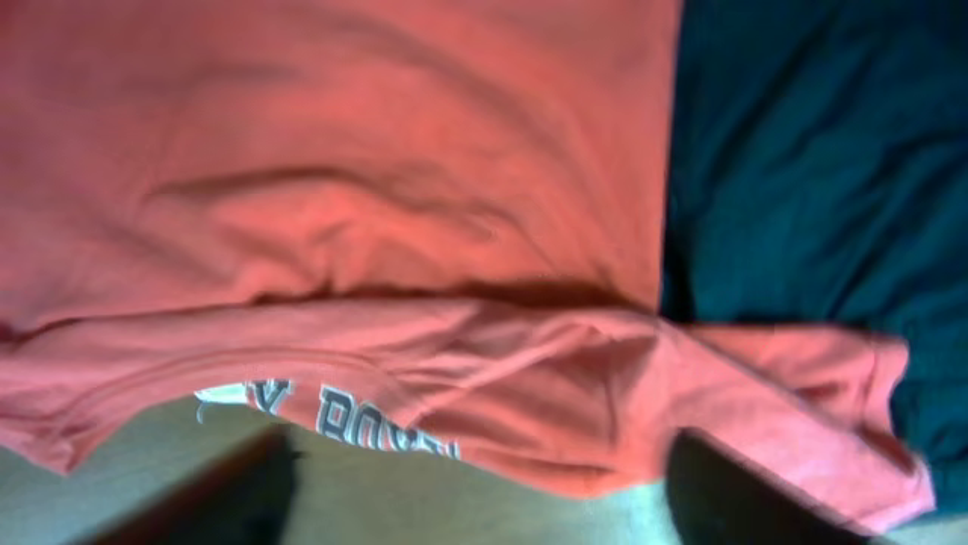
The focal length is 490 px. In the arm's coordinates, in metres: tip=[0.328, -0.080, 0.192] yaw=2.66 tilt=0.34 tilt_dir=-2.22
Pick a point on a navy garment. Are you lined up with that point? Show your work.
Navy garment: pixel (819, 227)
Going straight down, the gripper lands at: (461, 297)
Error right in the image ≈ 0.209 m
Error up in the image ≈ 0.044 m
Image right, in the arm's axes = (cos(yaw), sin(yaw)) = (cos(2.66), sin(2.66)) = (-0.886, 0.463)
Image up, in the arm's axes = (-sin(yaw), cos(yaw)) = (-0.463, -0.886)
Move = error right × image right + error up × image up = 0.209 × (-0.886, 0.463) + 0.044 × (-0.463, -0.886) = (-0.206, 0.058) m
Goal = tip + move = (0.328, -0.080) + (-0.206, 0.058) = (0.122, -0.022) m
Distance to move = √((-0.206)² + 0.058²) = 0.214 m
Lined up (within 0.02 m)? 0.214 ≥ 0.02, so no
